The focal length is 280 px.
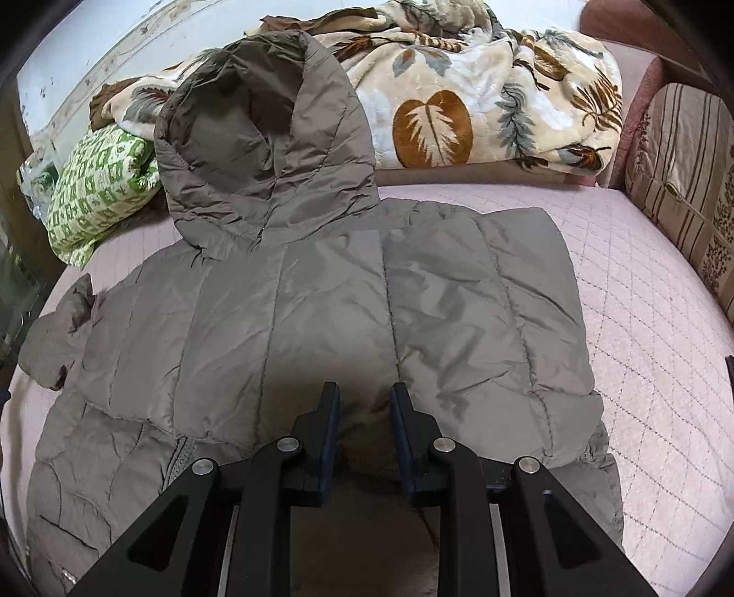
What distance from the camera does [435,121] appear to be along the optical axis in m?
0.30

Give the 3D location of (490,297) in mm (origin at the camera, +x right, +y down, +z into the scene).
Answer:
(72, -11, 147)

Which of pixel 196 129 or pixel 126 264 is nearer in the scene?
pixel 196 129

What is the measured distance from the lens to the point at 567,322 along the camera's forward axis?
0.14 meters

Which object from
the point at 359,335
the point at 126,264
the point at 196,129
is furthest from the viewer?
the point at 126,264

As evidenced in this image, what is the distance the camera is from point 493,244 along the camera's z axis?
6.75 inches

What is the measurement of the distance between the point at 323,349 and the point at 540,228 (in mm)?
174

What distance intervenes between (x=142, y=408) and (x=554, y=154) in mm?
524

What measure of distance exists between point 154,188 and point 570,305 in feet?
1.91

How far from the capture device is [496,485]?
0.06 m

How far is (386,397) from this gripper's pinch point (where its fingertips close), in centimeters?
1.2

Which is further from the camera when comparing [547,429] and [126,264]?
[126,264]

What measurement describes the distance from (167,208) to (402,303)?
58.2 centimetres

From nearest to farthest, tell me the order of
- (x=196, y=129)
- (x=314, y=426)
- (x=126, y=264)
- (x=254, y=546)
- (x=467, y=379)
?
1. (x=254, y=546)
2. (x=314, y=426)
3. (x=467, y=379)
4. (x=196, y=129)
5. (x=126, y=264)

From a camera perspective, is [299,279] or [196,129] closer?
[299,279]

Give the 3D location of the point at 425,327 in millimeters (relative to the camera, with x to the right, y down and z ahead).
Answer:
(33, 6, 149)

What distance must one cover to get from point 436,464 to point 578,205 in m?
0.43

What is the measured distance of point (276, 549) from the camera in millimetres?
42

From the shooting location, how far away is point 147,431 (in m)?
0.15

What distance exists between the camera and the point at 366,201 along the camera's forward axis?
10.64 inches

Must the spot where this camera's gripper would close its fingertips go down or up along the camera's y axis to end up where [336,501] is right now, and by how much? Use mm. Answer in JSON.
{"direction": "down", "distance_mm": 53}

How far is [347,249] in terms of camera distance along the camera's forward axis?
7.85 inches

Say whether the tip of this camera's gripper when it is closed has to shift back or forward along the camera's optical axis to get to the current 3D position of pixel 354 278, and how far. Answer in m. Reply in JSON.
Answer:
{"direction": "forward", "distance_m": 0.051}

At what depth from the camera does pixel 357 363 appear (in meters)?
0.14

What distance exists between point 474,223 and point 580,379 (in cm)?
13.5

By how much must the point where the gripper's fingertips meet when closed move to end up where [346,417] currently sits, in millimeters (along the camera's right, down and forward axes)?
(-9, 12, 1)

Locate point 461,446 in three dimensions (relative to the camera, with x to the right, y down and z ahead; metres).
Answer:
(0.030, 0.039, 0.075)
